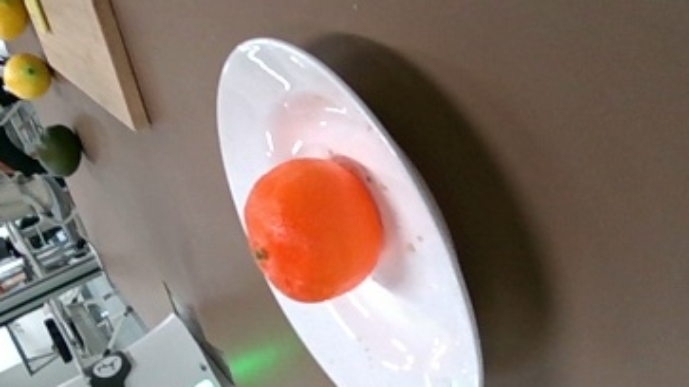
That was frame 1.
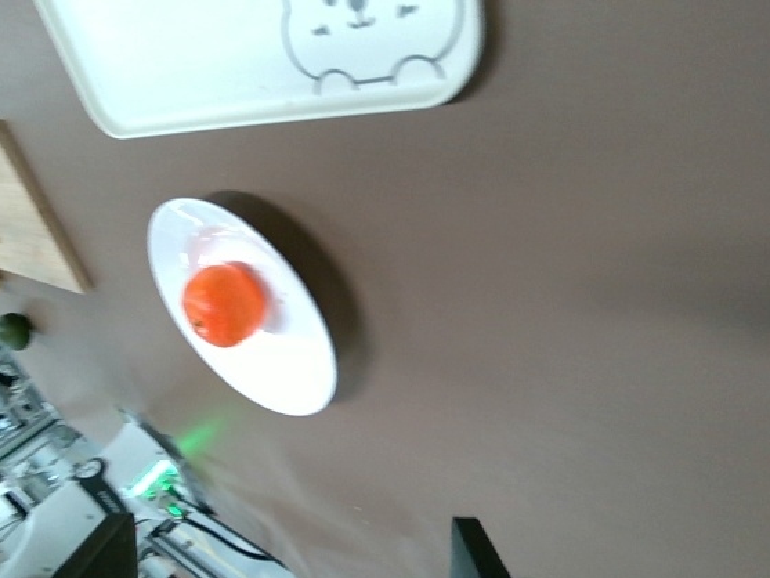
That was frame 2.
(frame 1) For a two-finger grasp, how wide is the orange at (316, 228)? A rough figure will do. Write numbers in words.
seven centimetres
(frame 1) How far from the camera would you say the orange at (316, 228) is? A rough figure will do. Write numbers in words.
thirty-four centimetres
